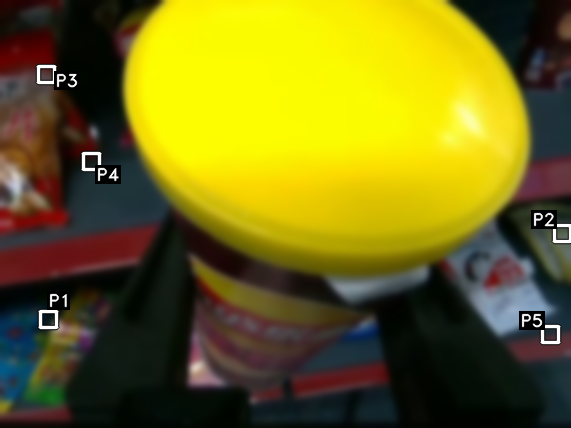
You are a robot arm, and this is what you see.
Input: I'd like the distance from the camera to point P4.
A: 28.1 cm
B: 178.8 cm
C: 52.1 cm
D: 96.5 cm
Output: C
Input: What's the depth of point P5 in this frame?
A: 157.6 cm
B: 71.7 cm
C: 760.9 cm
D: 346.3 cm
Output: B
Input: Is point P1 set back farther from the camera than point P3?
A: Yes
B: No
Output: A
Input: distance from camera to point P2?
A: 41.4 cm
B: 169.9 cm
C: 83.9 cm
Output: C
